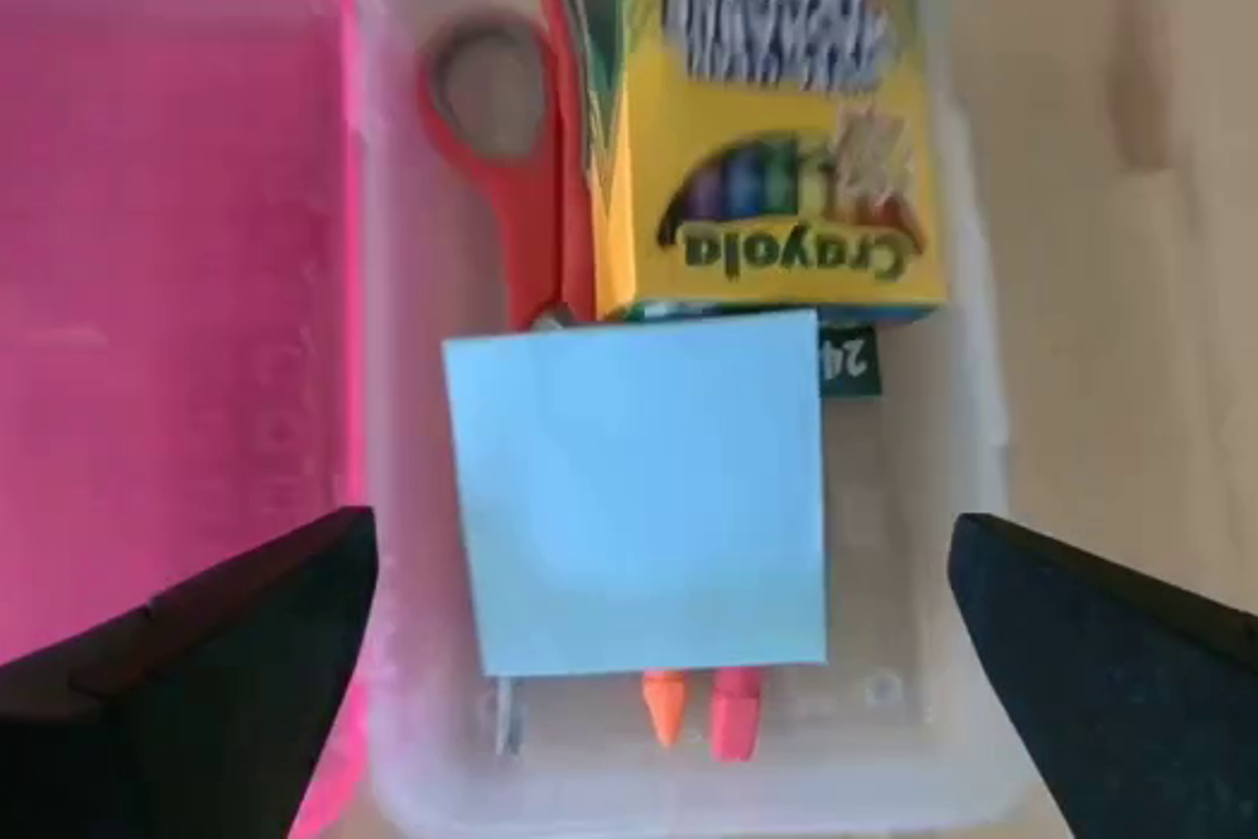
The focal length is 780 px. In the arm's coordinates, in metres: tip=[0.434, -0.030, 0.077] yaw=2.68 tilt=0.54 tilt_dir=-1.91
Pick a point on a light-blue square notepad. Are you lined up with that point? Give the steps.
Light-blue square notepad: pixel (636, 430)
Going straight down, the gripper lands at: (680, 553)
Error right in the picture ≈ -0.009 m
Error up in the picture ≈ 0.025 m
Picture right, in the arm's axes = (cos(yaw), sin(yaw)) = (cos(2.68), sin(2.68)) = (-0.895, 0.445)
Picture up, in the arm's axes = (-sin(yaw), cos(yaw)) = (-0.445, -0.895)
Move = error right × picture right + error up × picture up = -0.009 × (-0.895, 0.445) + 0.025 × (-0.445, -0.895) = (-0.003, -0.026) m
Target = tip + move = (0.434, -0.030) + (-0.003, -0.026) = (0.431, -0.056) m
Length of the move = √((-0.003)² + (-0.026)²) = 0.026 m
Lined up (within 0.02 m)? 0.026 ≥ 0.02, so no
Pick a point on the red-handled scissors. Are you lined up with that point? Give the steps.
Red-handled scissors: pixel (492, 130)
Going straight down, the gripper lands at: (680, 553)
Error right in the picture ≈ -0.048 m
Error up in the picture ≈ 0.112 m
Picture right, in the arm's axes = (cos(yaw), sin(yaw)) = (cos(2.68), sin(2.68)) = (-0.895, 0.445)
Picture up, in the arm's axes = (-sin(yaw), cos(yaw)) = (-0.445, -0.895)
Move = error right × picture right + error up × picture up = -0.048 × (-0.895, 0.445) + 0.112 × (-0.445, -0.895) = (-0.007, -0.122) m
Target = tip + move = (0.434, -0.030) + (-0.007, -0.122) = (0.427, -0.152) m
Length of the move = √((-0.007)² + (-0.122)²) = 0.122 m
Lined up (within 0.02 m)? 0.122 ≥ 0.02, so no
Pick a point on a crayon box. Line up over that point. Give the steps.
Crayon box: pixel (763, 171)
Going straight down, the gripper lands at: (680, 553)
Error right in the picture ≈ 0.018 m
Error up in the picture ≈ 0.076 m
Picture right, in the arm's axes = (cos(yaw), sin(yaw)) = (cos(2.68), sin(2.68)) = (-0.895, 0.445)
Picture up, in the arm's axes = (-sin(yaw), cos(yaw)) = (-0.445, -0.895)
Move = error right × picture right + error up × picture up = 0.018 × (-0.895, 0.445) + 0.076 × (-0.445, -0.895) = (-0.050, -0.060) m
Target = tip + move = (0.434, -0.030) + (-0.050, -0.060) = (0.384, -0.090) m
Length of the move = √((-0.050)² + (-0.060)²) = 0.078 m
Already lined up (within 0.02 m)? 0.078 ≥ 0.02, so no
